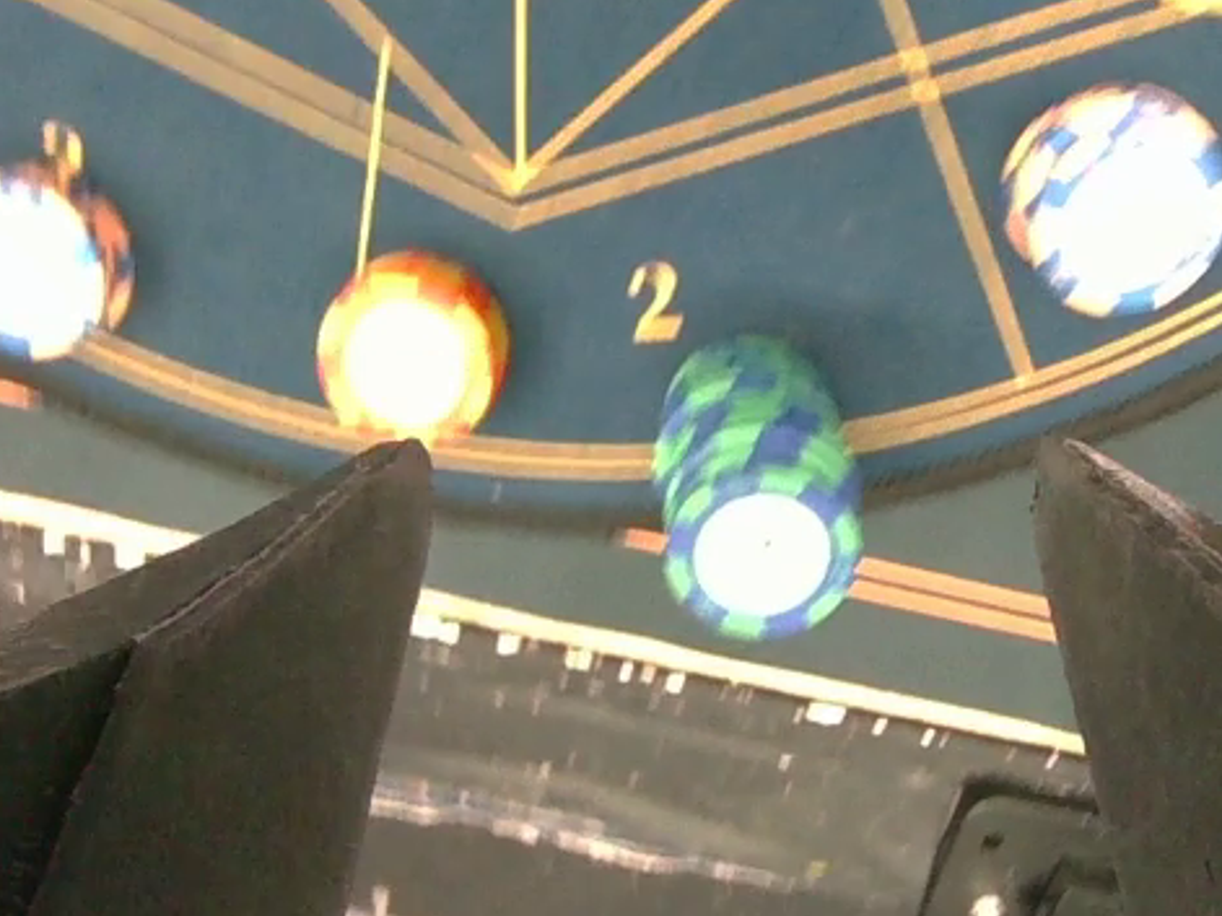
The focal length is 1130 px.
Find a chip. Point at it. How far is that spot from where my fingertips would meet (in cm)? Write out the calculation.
Where the fingertips would meet: at (725, 529), depth ≈ 14.8 cm
Chip: at (408, 346), depth ≈ 25.0 cm
Forward = object depth - fingertip depth = 25.0 - 14.8 = 10.2 cm
Right of the fingertips ≈ -7.2 cm
Down from the fingertips ≈ -2.2 cm
Total distance = √(forward² + right² + down²) = √(10.2² + (-7.2)² + (-2.2)²) = 12.7 cm
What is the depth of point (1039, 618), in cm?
30.1
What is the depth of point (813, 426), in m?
0.24
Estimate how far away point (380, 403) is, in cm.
25.6
